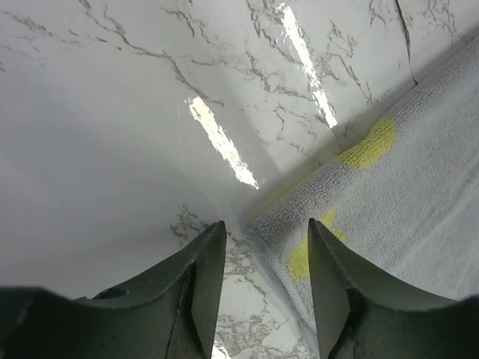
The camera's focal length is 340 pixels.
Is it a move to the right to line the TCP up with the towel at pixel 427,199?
Yes
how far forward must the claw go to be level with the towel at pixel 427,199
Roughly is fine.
About 5 cm, forward only.
